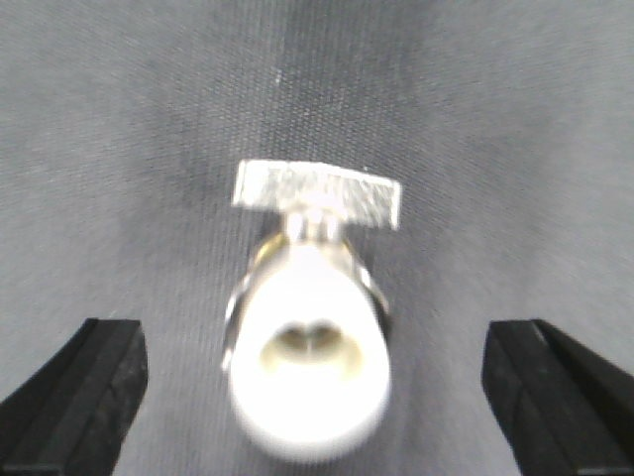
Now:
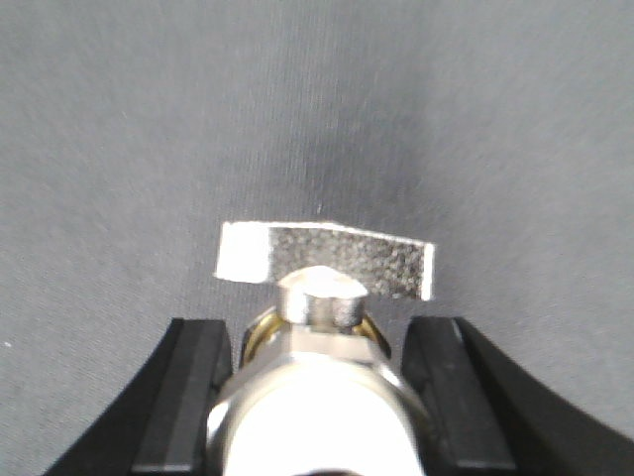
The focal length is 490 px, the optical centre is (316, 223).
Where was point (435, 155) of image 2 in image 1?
[447, 0]
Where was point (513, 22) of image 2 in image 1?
out of view
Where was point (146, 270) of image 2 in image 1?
[31, 154]
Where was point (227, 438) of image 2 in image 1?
moved
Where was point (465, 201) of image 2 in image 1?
[480, 73]
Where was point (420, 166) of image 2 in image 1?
[424, 16]
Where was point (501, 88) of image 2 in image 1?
out of view
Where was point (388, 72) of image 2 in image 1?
out of view
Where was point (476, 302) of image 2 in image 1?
[477, 212]
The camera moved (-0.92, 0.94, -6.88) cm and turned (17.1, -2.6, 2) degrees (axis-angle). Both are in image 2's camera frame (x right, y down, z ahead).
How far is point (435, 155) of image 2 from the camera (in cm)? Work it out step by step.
Same point in image 1: (447, 0)
Lens distortion: small
Without the rotation = (447, 0) rotated by (-17.1, 2.6, -2) degrees = (454, 154)
Parallax in x = 454 − 435 = 19 px
Pixels from centre = 454 − 316 = 138 px
Depth = (focal length × move right − pixels from centre × move ahead) ÷ parallax = (490 × (-0.92) − 138 × (-6.88)) ÷ 19 = (-450.8 − (-949.44)) ÷ 19 = 498.64 ÷ 19 = 26.2 cm
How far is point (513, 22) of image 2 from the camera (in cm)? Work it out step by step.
Same point in image 1: out of view, so can't triangulate
Depth by eye ≈ 27.9 cm
